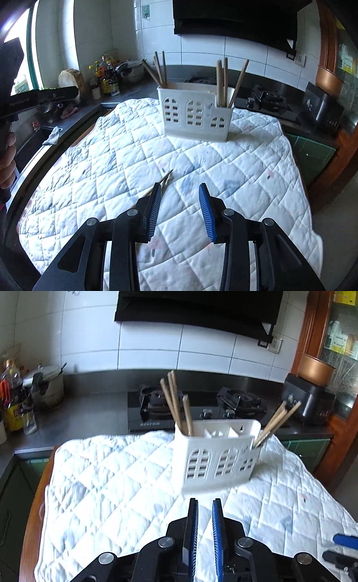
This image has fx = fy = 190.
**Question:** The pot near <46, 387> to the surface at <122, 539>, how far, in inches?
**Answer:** approximately 29.2in

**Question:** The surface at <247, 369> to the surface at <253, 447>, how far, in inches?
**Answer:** approximately 36.8in

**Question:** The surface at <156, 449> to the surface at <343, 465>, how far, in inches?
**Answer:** approximately 46.0in

